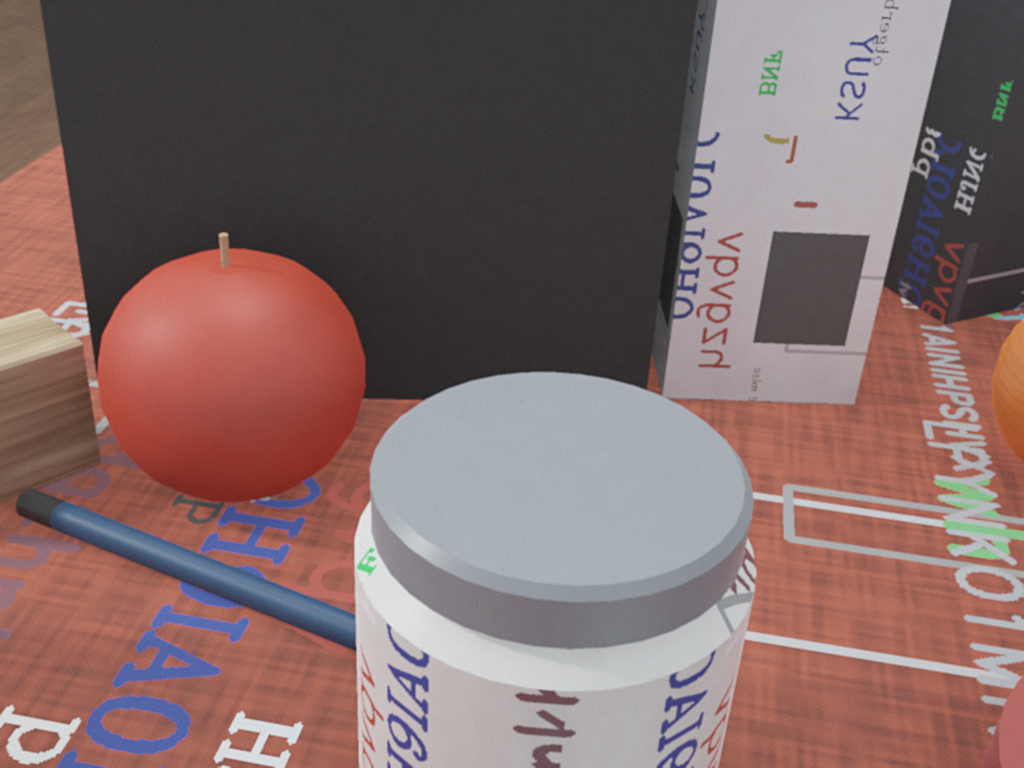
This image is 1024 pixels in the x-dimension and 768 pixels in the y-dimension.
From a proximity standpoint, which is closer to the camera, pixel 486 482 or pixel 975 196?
pixel 486 482

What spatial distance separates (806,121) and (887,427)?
0.120m

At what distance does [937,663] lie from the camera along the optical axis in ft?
1.087

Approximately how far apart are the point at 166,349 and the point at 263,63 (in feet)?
0.325

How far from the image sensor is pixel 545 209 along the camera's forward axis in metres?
0.399

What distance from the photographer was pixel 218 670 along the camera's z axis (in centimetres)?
31.5

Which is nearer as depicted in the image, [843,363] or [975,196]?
[843,363]

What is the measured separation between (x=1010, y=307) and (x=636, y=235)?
0.215 meters

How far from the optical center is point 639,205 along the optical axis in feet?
1.311

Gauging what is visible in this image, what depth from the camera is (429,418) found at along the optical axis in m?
0.247

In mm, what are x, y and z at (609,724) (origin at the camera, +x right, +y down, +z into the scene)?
(18, 62, 216)

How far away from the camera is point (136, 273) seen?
1.325 feet

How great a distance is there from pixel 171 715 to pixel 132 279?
165 millimetres

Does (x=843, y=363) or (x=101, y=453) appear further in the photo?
(x=843, y=363)

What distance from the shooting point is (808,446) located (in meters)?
0.423

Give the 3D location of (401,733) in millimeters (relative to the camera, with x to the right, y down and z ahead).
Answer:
(-22, 69, 234)

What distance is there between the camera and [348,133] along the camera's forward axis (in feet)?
1.252

